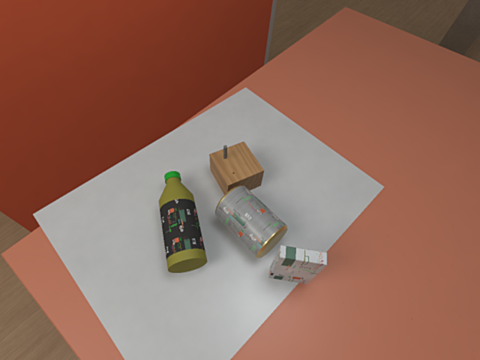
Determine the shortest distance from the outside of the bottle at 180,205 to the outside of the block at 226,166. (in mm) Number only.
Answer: 60
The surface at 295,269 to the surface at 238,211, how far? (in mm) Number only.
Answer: 125
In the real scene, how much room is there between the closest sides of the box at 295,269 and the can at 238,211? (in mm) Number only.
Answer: 19
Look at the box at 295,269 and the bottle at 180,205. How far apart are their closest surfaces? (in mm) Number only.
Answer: 103
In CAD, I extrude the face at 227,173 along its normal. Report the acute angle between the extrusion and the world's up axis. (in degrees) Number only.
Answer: 0
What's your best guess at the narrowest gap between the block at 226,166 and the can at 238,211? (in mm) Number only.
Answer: 10
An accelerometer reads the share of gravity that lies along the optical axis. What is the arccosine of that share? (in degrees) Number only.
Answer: 33
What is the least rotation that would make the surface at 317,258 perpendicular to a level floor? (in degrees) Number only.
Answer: 89
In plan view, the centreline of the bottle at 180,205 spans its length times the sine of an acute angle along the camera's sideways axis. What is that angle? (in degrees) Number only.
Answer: 20
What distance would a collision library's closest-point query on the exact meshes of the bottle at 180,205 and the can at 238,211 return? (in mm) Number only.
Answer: 30
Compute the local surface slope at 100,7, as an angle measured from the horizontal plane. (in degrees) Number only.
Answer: 90
